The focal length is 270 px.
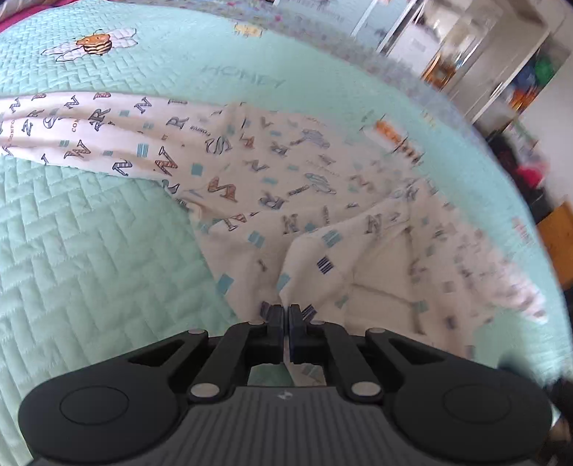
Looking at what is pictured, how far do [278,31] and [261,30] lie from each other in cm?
11.6

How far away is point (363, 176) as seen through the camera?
0.32 m

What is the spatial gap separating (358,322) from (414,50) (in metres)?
2.54

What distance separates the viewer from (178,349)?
3.11 inches

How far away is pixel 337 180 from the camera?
29.6cm

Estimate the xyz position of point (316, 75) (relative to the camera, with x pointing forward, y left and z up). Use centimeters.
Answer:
(49.5, -6.3, 32.5)

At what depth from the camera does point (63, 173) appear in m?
0.17

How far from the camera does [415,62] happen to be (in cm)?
188.0

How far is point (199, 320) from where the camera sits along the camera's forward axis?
6.12 inches

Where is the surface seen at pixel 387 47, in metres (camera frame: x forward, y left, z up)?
(1.849, -0.875, 1.610)

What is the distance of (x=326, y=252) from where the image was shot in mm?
186

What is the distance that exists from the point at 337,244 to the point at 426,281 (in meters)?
0.13

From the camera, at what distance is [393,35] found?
1.75 metres

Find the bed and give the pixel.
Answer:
(98, 252)

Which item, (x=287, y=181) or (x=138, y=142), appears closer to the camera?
(x=138, y=142)

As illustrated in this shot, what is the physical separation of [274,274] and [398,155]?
0.35 meters

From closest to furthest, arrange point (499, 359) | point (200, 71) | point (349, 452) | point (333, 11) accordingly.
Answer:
point (349, 452) < point (499, 359) < point (200, 71) < point (333, 11)

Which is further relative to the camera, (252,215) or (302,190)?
(302,190)
